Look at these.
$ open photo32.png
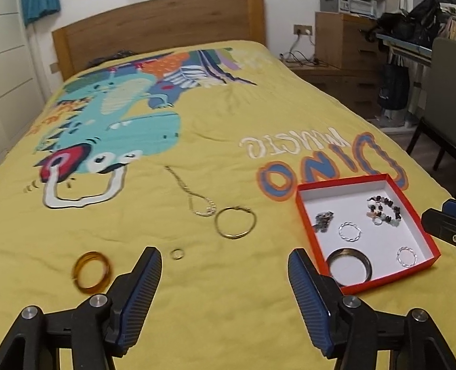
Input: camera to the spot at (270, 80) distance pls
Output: It's roughly 1059 mm from the lens.
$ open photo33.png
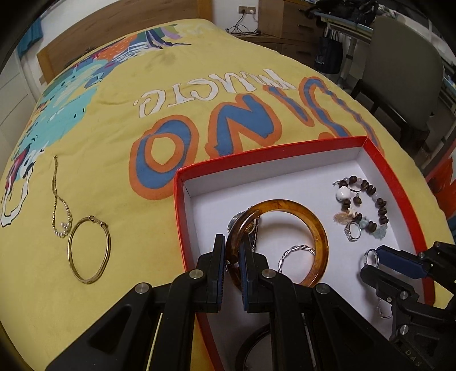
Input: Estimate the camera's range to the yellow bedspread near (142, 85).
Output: It's roughly 290 mm from the lens.
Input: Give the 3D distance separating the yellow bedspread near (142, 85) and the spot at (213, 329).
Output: It comes to 423 mm.
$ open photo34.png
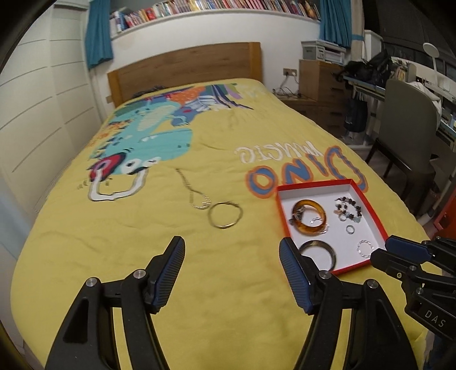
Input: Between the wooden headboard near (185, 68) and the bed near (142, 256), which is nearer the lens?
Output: It's the bed.
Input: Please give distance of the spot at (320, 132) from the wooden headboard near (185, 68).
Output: Roughly 1413 mm in a straight line.
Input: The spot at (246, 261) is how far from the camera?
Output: That's 277 mm.
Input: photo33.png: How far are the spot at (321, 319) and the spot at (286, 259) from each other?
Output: About 78 mm apart.
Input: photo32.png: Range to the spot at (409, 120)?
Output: The depth is 1554 mm.
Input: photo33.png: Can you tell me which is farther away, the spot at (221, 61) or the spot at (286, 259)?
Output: I'd go with the spot at (221, 61).
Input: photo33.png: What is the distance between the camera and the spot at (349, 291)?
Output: Looks like 106 mm.
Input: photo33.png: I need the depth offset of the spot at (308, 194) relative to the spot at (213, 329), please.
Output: Close to 54 mm.
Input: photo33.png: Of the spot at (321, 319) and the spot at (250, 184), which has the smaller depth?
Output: The nearer one is the spot at (321, 319).
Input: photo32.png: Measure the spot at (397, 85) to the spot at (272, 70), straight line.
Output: roughly 990 mm
